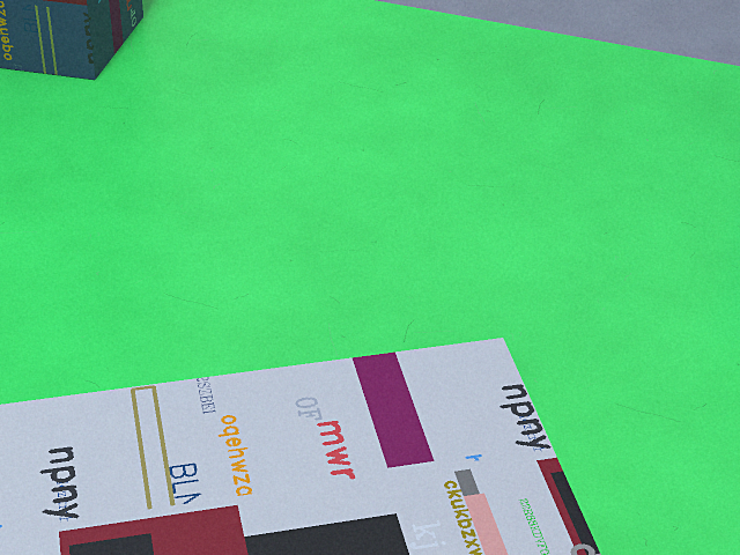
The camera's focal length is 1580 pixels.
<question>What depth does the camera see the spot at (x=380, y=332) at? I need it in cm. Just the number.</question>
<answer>53.9</answer>
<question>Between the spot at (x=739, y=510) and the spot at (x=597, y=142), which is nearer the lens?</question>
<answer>spot at (x=739, y=510)</answer>
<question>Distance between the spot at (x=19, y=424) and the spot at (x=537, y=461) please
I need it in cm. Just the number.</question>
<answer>15.2</answer>
